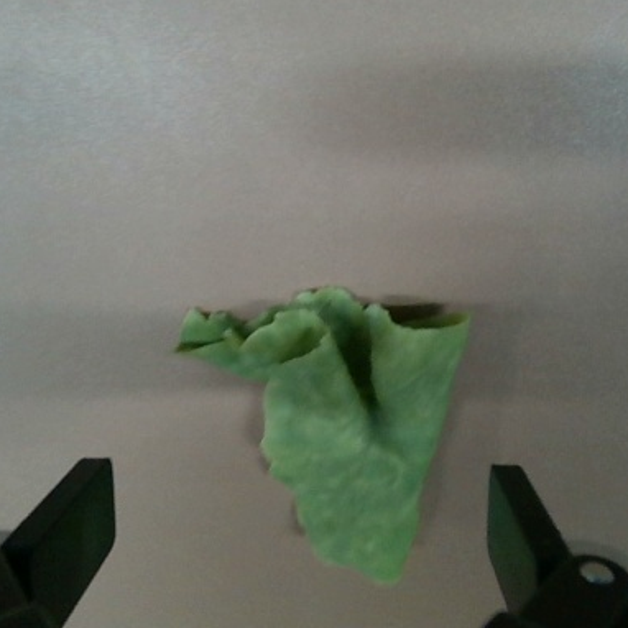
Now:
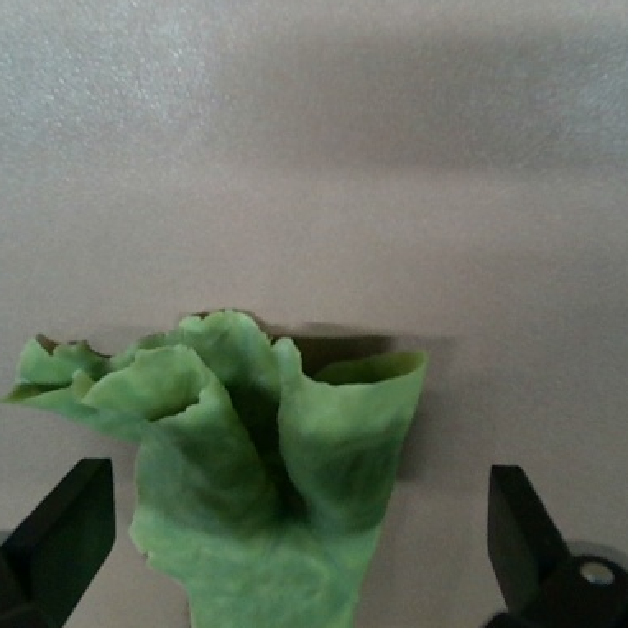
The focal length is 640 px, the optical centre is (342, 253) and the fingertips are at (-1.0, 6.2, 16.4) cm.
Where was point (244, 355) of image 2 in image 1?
[343, 316]
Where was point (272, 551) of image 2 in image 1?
[364, 451]
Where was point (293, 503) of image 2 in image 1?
[380, 417]
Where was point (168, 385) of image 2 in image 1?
[295, 337]
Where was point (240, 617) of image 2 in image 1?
[338, 504]
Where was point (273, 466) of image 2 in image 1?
[365, 393]
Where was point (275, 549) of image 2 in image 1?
[367, 450]
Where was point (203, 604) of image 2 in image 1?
[308, 500]
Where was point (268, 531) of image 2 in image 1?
[363, 436]
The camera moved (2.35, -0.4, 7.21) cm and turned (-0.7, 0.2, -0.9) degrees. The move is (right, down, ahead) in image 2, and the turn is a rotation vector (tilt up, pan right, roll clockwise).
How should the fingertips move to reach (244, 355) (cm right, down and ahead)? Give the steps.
In image 1: (343, 316)
Lens distortion: small
Corrected for the turn = (343, 316) rotated by (0.7, -0.2, 0.9) degrees = (340, 308)
Shift in x = 340 - 244 = 96 px
Pixels from centre = 340 - 342 = -2 px
Depth = (focal length · move right - pixels from centre · move ahead) / shift = (640 · 2.35 - (-2) · 7.21) / 96 = (1504 - (-14.42)) / 96 = 1518.42 / 96 = 15.8 cm
Right of the camera = (x - centre x) · depth / focal length = (244 - 342) · 15.8 / 640 = -2.4 cm
Down from the camera = (y - centre y) · depth / focal length = (355 - 253) · 15.8 / 640 = 2.5 cm
From the fingertips = (right, down, depth) - fingertips = (-2.4, 2.5, 15.8) - (-1.0, 6.2, 16.4) = (-1.4, -3.7, -0.6) cm
Is that point where the fingertips would close? no
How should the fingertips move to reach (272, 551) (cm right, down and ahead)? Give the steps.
In image 1: (364, 451)
Lens distortion: small
Corrected for the turn = (364, 451) rotated by (0.7, -0.2, 0.9) degrees = (359, 443)
Shift in y = 443 - 551 = -108 px
Pixels from centre = 443 - 253 = 190 px
Depth = (focal length · move down - pixels from centre · move ahead) / shift = (640 · (-0.4) - 190 · 7.21) / (-108) = (-256 - 1369.9) / (-108) = -1625.9 / (-108) = 15.1 cm
Right of the camera = (x - centre x) · depth / focal length = (272 - 342) · 15.1 / 640 = -1.7 cm
Down from the camera = (y - centre y) · depth / focal length = (551 - 253) · 15.1 / 640 = 7.0 cm
From the fingertips = (right, down, depth) - fingertips = (-1.7, 7.0, 15.1) - (-1.0, 6.2, 16.4) = (-0.7, 0.8, -1.3) cm
Is that point where the fingertips would close? yes
